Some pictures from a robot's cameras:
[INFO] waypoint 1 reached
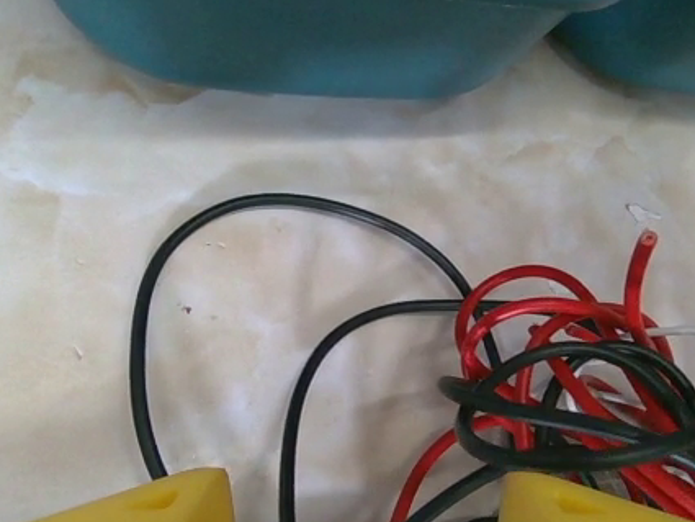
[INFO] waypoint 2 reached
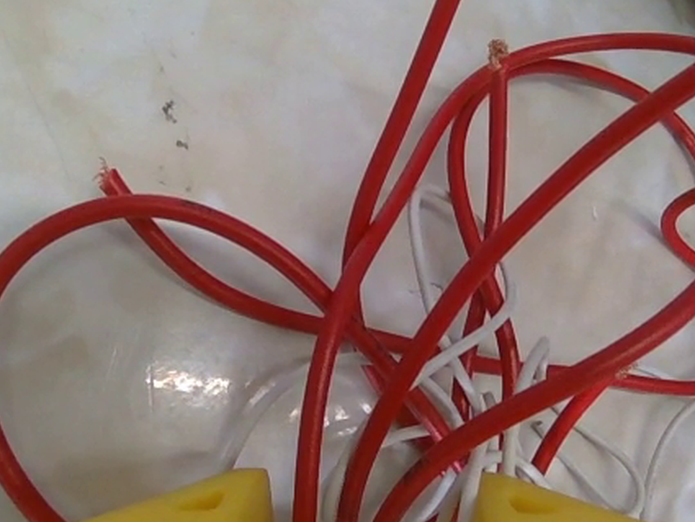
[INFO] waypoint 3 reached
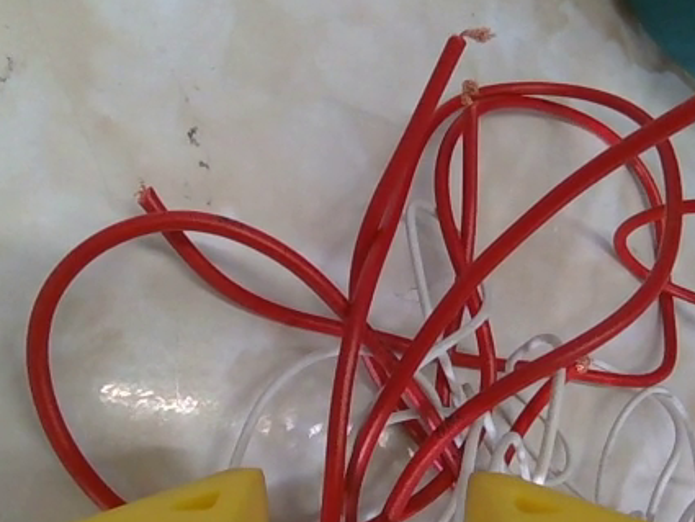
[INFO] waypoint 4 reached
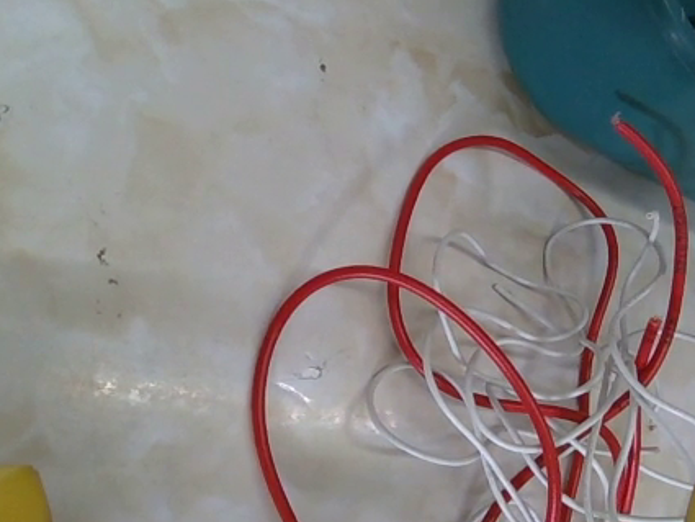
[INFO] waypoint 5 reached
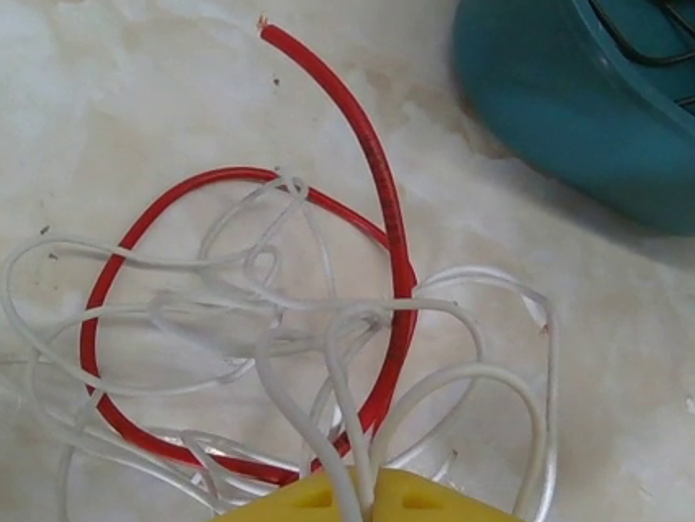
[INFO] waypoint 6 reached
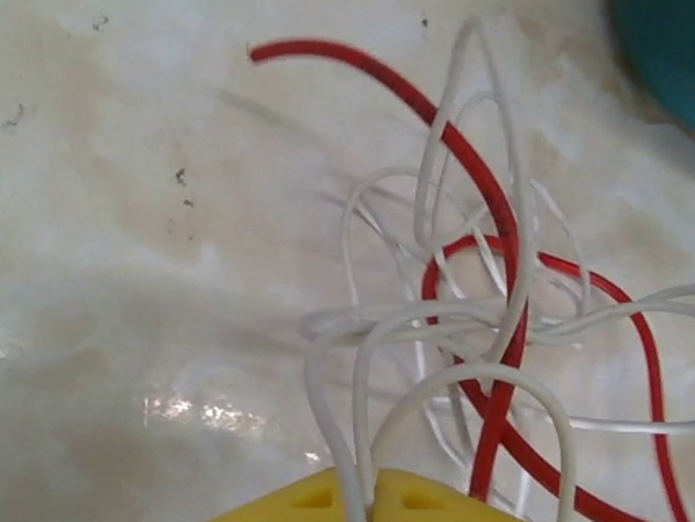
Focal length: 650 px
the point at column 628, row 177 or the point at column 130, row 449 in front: point at column 130, row 449
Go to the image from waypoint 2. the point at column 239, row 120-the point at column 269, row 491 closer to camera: point at column 269, row 491
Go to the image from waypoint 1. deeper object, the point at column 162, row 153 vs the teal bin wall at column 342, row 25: point at column 162, row 153
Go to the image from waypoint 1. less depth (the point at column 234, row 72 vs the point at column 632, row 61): point at column 234, row 72
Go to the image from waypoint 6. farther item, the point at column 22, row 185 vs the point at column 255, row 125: point at column 255, row 125
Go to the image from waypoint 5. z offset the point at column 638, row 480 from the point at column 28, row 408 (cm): 7.6
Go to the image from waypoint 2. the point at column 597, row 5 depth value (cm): 15.6
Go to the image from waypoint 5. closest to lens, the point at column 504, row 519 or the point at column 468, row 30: point at column 504, row 519
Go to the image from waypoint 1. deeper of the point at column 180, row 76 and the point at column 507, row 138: point at column 507, row 138
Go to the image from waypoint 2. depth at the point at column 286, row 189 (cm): 11.6
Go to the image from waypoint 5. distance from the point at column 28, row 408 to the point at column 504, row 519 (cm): 11.6
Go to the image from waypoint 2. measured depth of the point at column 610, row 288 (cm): 14.4
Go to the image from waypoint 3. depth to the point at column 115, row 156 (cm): 11.9
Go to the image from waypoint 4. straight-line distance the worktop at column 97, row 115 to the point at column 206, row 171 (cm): 2.8
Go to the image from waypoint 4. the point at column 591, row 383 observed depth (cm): 20.4
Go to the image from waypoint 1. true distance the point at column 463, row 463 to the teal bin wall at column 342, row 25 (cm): 11.1
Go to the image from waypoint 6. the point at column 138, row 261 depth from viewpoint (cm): 13.3
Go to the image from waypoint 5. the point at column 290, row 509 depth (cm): 7.7
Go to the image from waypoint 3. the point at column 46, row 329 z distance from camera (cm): 10.6
